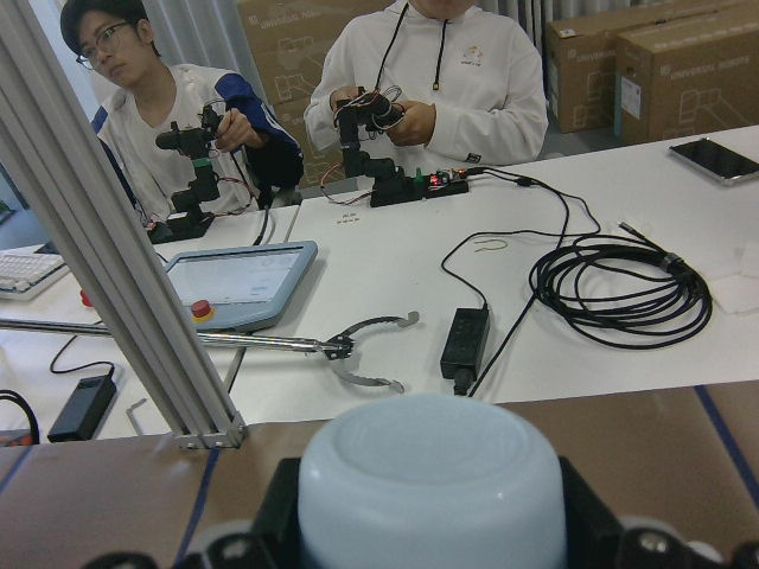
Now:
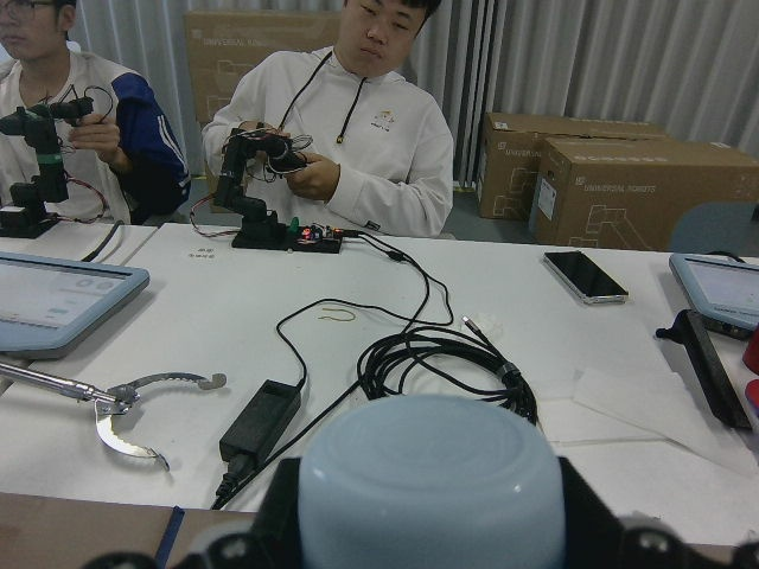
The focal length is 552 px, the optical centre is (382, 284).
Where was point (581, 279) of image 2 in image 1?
[715, 164]
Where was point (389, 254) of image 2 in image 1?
[517, 181]
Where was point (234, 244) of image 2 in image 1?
[372, 205]
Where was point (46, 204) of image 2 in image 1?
[202, 205]
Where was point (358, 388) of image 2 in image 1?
[536, 301]
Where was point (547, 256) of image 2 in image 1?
[673, 150]
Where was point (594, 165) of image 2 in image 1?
[678, 50]
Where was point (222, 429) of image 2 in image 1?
[433, 354]
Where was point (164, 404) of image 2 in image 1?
[375, 344]
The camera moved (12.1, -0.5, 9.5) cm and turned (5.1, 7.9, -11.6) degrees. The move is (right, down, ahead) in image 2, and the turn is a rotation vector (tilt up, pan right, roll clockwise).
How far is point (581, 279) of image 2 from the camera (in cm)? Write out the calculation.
In image 1: (715, 164)
Lens distortion: small
Without the rotation = (715, 164) rotated by (-5.1, -7.9, 11.6) degrees = (627, 277)
Disparity in x = 627 − 581 = 46 px
Pixels from centre = 627 − 382 = 245 px
Depth = (focal length × move right − pixels from centre × move ahead) ÷ disparity = (552 × 12.1 − 245 × 9.5) ÷ 46 = (6679.2 − 2327.5) ÷ 46 = 4351.7 ÷ 46 = 94.6 cm
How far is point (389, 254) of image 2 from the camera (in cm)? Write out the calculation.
In image 1: (517, 181)
Lens distortion: small
Without the rotation = (517, 181) rotated by (-5.1, -7.9, 11.6) degrees = (450, 253)
Disparity in x = 450 − 389 = 61 px
Pixels from centre = 450 − 382 = 68 px
Depth = (focal length × move right − pixels from centre × move ahead) ÷ disparity = (552 × 12.1 − 68 × 9.5) ÷ 61 = (6679.2 − 646) ÷ 61 = 6033.2 ÷ 61 = 98.9 cm
